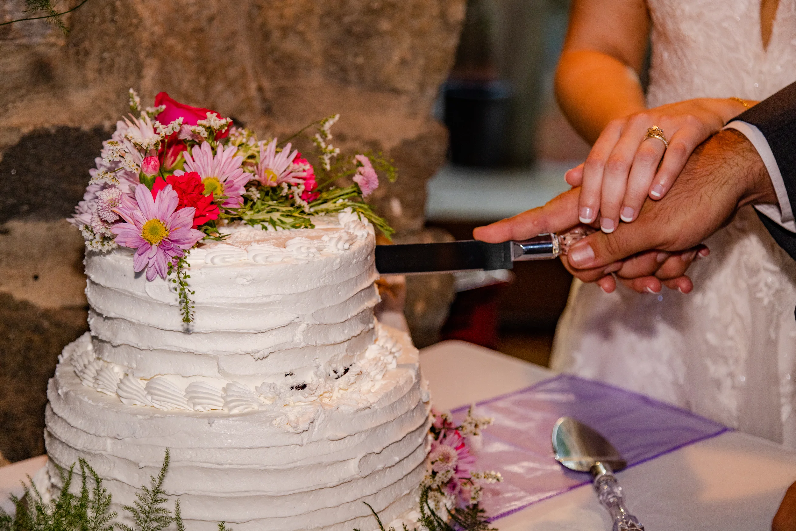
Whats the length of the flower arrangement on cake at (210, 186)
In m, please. 0.220 m
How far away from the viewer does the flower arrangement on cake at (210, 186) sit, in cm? 74.4 cm
